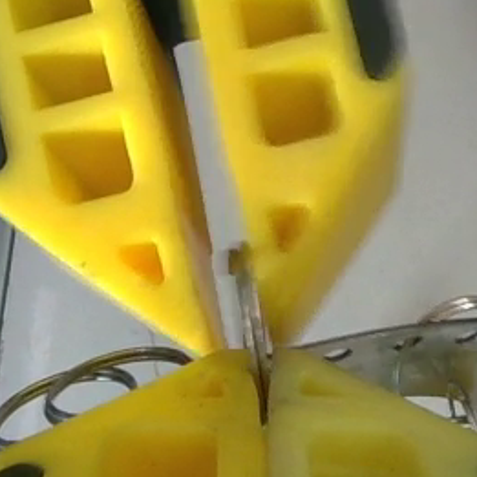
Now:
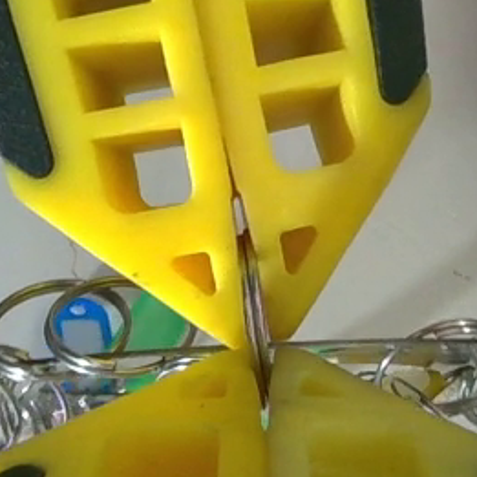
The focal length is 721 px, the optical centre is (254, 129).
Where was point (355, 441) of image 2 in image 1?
on the gripper
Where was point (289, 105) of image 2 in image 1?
moved
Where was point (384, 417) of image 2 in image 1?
on the gripper
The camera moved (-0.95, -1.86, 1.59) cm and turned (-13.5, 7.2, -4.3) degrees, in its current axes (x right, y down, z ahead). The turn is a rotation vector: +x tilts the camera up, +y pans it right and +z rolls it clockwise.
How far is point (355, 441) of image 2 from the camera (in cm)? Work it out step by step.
Match in image 1: it moves with the camera, so can't triangulate
Depth ≈ 7.2 cm
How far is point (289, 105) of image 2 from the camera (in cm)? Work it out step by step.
Match in image 1: it moved, so can't triangulate
Depth ≈ 9.1 cm
